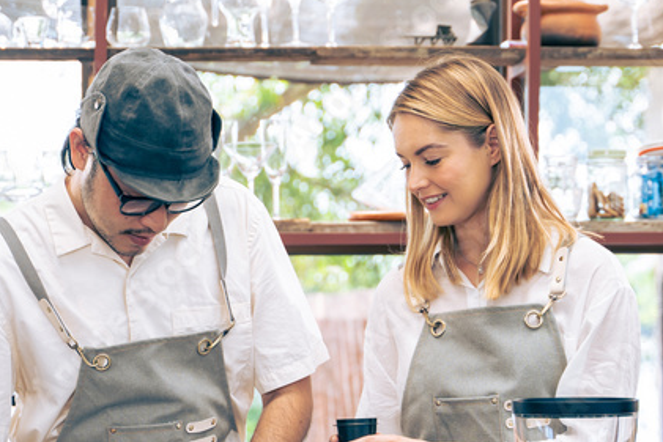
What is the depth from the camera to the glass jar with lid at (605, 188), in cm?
320.3
